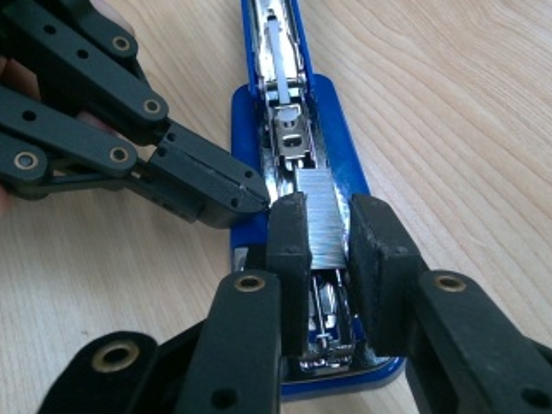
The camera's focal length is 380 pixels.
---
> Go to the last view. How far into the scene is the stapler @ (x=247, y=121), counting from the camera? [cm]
Roughly 17 centimetres.
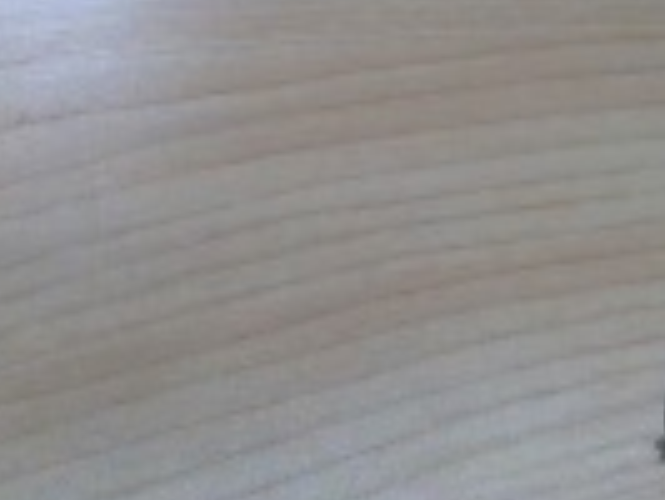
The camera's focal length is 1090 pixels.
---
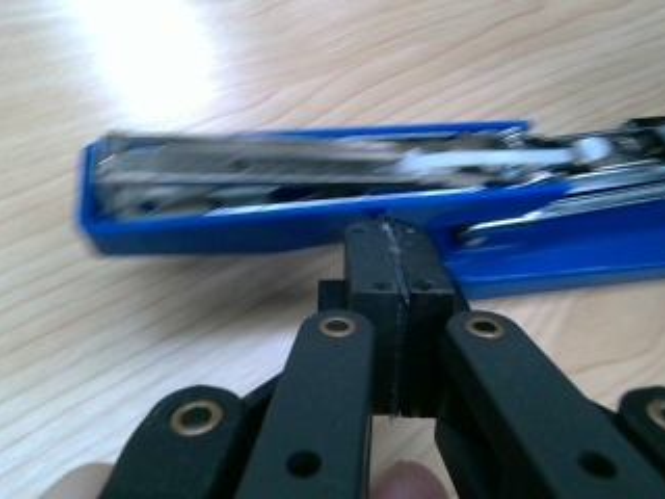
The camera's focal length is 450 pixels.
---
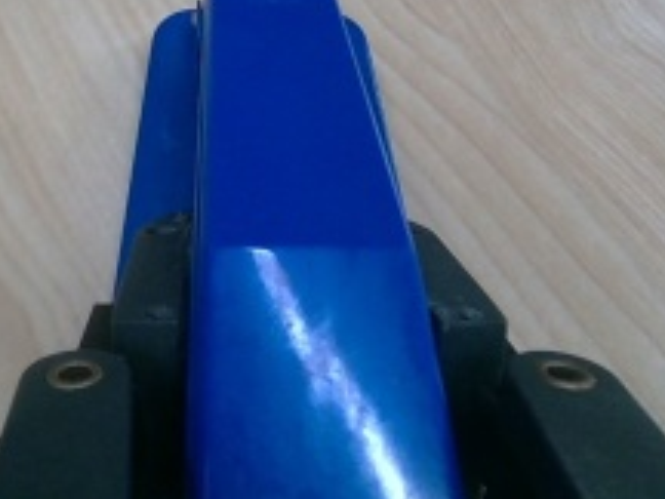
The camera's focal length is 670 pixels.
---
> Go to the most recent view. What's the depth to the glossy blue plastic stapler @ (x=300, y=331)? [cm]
It's 7 centimetres away.
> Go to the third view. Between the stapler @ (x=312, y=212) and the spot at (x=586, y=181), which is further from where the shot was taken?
The spot at (x=586, y=181), I'd say.
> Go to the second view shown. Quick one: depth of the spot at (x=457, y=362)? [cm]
Around 16 centimetres.
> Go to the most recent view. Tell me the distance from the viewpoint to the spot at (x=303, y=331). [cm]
7 centimetres, roughly.
